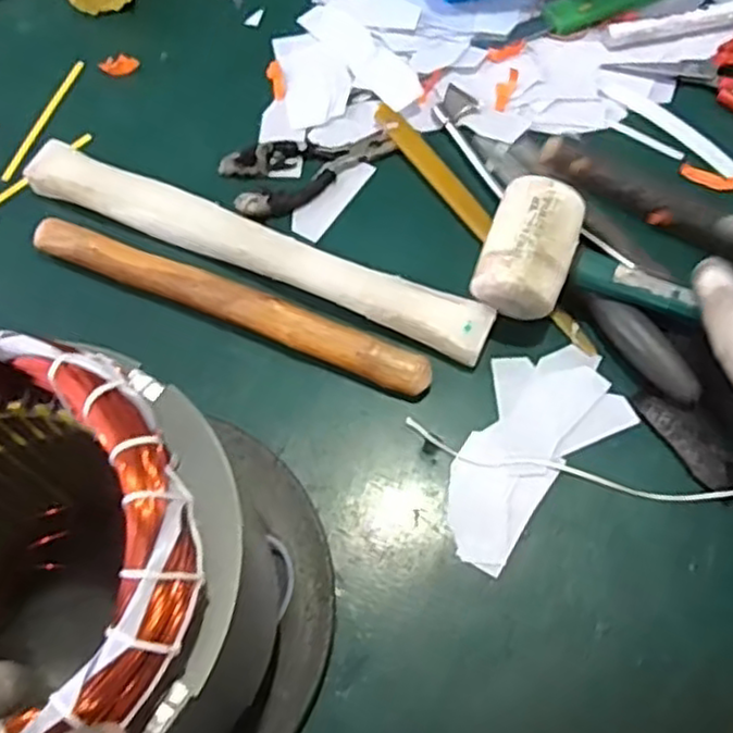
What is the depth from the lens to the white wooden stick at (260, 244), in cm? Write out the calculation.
Edges: (33, 158), (486, 340)
Real size across the view ≈ 29.1 cm
Size in pixels = √((486 − 33)² + (340 − 158)²) = 488 px
Focal length ≈ 740 px
Depth = focal length × real size ÷ size in pixels = 740 × 29.1 ÷ 488 = 44.1 cm
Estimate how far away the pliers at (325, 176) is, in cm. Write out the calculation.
Edges: (233, 203), (397, 146)
Real size across the view ≈ 11.2 cm
Size in pixels = √((397 − 233)² + (203 − 146)²) = 174 px
Depth = focal length × real size ÷ size in pixels = 740 × 11.2 ÷ 174 = 47.6 cm
